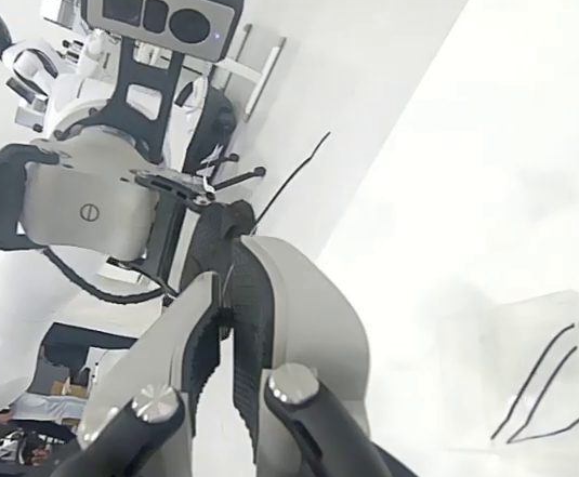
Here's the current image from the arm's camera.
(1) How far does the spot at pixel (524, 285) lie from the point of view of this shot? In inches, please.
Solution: about 14.2 inches
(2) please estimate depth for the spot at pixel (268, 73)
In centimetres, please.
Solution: about 273.0 centimetres
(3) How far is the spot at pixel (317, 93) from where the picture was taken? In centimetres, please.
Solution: about 218.1 centimetres
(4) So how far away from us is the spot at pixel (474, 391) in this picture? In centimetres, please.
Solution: about 36.4 centimetres
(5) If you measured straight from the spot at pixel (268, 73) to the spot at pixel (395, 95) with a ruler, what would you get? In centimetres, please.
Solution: about 122.0 centimetres
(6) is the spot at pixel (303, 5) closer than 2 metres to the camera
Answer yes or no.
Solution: no
